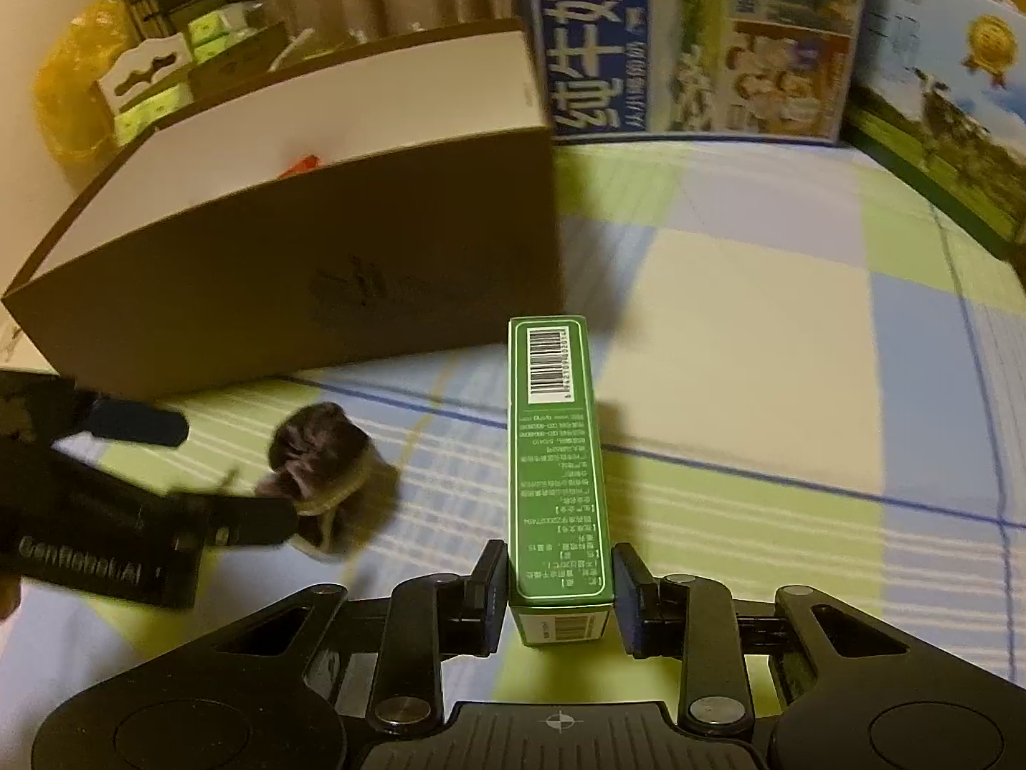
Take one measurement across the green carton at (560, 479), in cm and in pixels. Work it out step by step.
Real span: about 2.6 cm
Edge pixels: (509, 482), (604, 477)
Span in pixels = sqrt((604 - 509)^2 + (482 - 477)^2) = 95 px
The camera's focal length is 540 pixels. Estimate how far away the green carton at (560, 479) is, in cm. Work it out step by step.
Distance from the camera = focal length * real span / span in pixels = 540 * 2.6 / 95 = 14.8 cm
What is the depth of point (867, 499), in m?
0.216
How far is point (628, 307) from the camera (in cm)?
29.2
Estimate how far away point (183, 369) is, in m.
0.259
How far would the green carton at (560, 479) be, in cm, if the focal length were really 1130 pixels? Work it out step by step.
Distance from the camera = focal length * real span / span in pixels = 1130 * 2.6 / 95 = 30.9 cm
